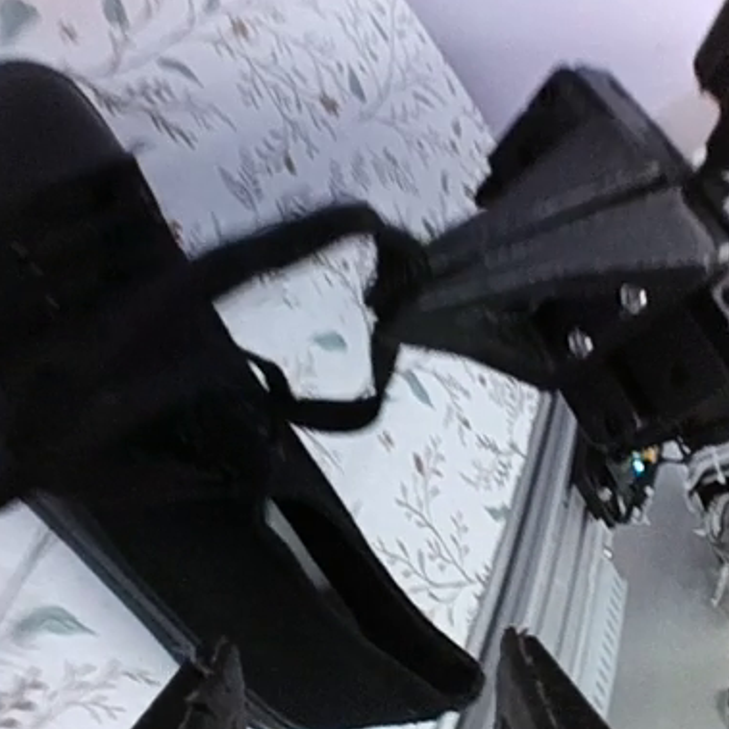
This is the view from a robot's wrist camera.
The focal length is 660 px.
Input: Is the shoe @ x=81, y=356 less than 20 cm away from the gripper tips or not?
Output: Yes.
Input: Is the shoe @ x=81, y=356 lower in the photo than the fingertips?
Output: No.
